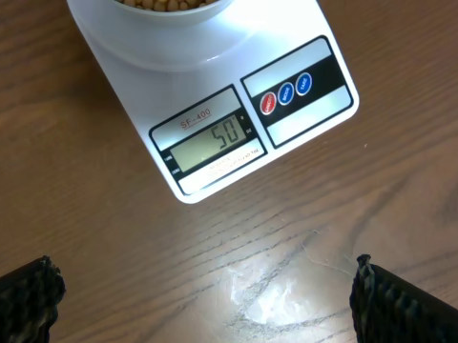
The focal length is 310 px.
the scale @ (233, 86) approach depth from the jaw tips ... 15 cm
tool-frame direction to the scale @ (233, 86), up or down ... up
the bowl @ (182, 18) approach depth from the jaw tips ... 12 cm
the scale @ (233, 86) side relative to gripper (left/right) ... right
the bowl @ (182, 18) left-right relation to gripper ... left
